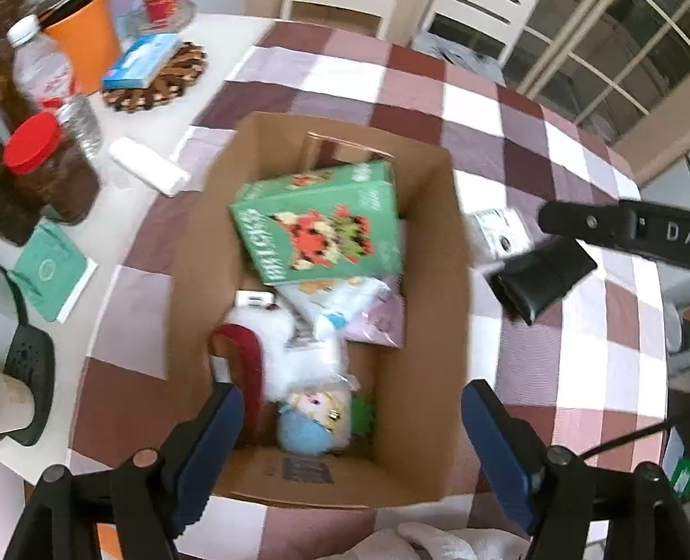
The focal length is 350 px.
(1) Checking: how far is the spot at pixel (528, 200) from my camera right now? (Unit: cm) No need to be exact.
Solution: Its depth is about 47 centimetres.
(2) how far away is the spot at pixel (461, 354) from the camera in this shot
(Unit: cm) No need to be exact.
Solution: The depth is 20 centimetres.
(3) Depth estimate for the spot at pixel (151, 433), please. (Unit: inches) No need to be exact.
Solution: It's roughly 11 inches from the lens.
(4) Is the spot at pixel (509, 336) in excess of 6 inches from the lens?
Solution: yes
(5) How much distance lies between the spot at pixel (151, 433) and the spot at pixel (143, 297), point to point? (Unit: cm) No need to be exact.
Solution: I'd say 14 centimetres.
